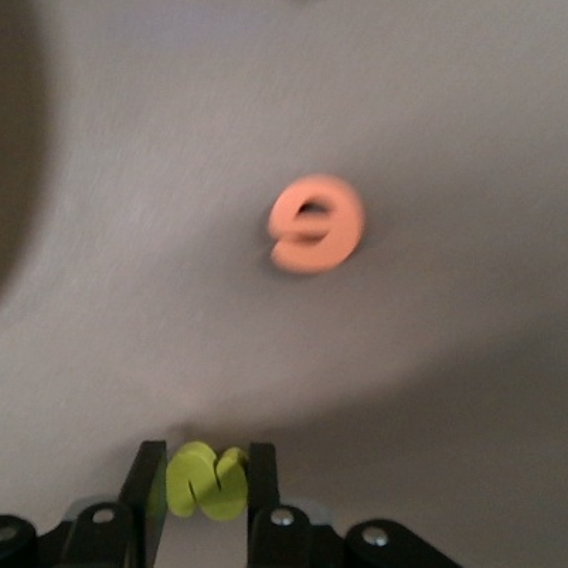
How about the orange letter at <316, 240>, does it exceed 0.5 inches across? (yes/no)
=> Yes.
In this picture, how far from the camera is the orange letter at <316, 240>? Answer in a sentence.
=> The orange letter at <316, 240> sits 15.8 centimeters from the camera.
